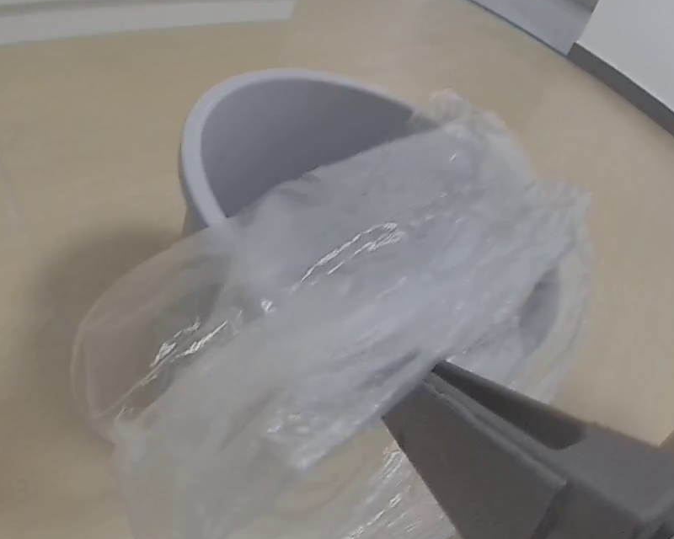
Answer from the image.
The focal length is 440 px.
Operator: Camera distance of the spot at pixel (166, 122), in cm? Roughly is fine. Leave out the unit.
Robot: 56
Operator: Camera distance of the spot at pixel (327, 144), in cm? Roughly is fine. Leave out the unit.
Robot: 34
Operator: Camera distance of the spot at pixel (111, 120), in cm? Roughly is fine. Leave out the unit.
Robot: 52
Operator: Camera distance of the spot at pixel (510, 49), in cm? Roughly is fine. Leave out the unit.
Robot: 166
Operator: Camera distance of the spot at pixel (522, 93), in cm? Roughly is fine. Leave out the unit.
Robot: 131
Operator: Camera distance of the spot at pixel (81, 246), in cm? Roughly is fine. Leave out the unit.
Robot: 39
